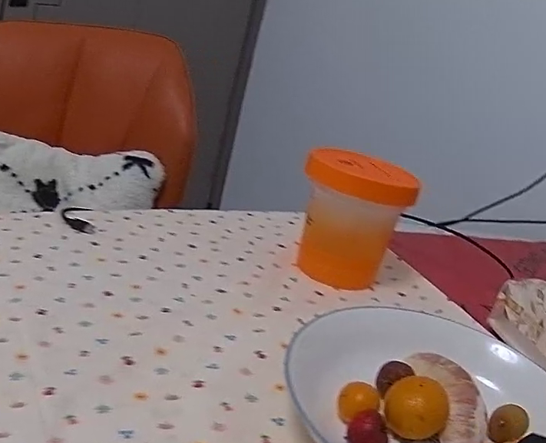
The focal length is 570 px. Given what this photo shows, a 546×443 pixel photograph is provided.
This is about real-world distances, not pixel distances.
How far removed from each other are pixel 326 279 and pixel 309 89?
45.84 inches

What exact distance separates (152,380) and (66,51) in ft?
2.534

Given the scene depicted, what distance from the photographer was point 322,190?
1.592ft

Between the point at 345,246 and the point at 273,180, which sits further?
the point at 273,180

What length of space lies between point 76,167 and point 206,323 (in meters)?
0.543

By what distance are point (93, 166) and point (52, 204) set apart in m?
0.085

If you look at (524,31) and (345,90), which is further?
(345,90)

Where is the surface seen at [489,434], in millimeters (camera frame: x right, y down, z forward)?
(134, 126, 314)

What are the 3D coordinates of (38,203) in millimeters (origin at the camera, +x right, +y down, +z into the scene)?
(-347, -38, 802)

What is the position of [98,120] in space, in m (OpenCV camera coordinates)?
(-0.289, -0.177, 0.924)

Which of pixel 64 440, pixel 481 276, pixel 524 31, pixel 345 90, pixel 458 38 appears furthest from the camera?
pixel 345 90

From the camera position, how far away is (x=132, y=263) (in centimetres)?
45.7

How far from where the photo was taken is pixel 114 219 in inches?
21.07

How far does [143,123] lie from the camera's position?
2.980 ft

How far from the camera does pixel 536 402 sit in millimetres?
341

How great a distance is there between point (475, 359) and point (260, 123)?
1.499 meters

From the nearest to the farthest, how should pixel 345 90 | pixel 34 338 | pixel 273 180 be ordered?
1. pixel 34 338
2. pixel 345 90
3. pixel 273 180

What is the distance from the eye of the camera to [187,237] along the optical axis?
1.735 feet

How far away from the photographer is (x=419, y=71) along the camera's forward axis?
1233 mm

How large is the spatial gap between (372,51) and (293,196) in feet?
1.581

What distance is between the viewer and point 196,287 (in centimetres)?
44.1

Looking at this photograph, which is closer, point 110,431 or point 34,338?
point 110,431

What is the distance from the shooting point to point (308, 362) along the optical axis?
32.1 centimetres
